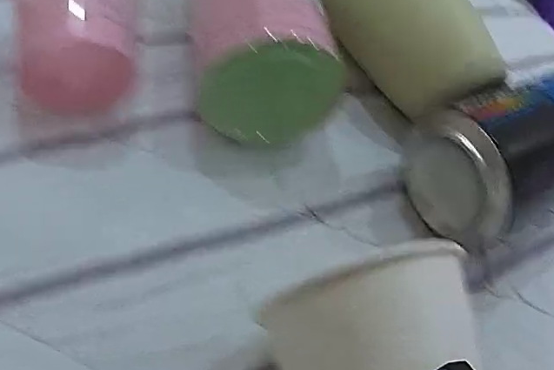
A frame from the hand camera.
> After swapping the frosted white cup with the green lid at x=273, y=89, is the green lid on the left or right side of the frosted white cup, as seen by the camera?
right
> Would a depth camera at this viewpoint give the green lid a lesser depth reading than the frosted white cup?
no
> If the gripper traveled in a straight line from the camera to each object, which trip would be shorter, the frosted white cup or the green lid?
the frosted white cup
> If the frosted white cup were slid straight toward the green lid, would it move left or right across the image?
left
